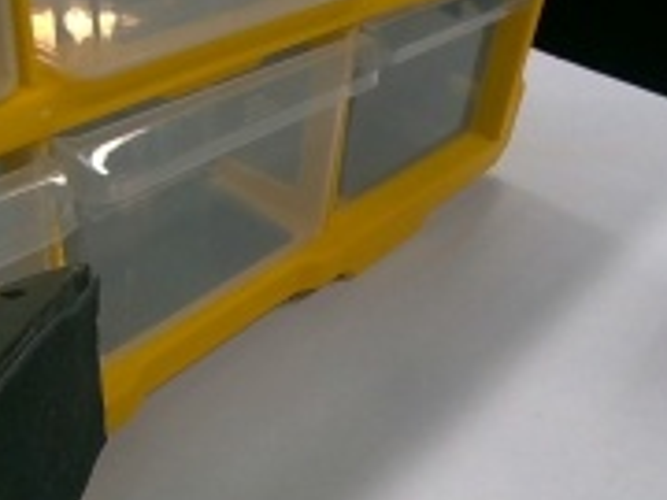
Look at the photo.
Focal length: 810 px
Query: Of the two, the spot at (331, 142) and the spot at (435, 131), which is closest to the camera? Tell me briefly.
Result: The nearer one is the spot at (331, 142).
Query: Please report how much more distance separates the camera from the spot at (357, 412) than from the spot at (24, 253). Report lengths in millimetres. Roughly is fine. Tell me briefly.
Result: The gap is 97 mm.
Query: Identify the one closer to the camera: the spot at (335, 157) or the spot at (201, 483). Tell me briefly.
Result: The spot at (201, 483) sits closer.
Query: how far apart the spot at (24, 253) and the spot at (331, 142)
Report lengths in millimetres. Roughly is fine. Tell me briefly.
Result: My estimate is 136 mm.
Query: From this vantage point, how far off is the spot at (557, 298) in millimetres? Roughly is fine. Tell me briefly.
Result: Its depth is about 337 mm.
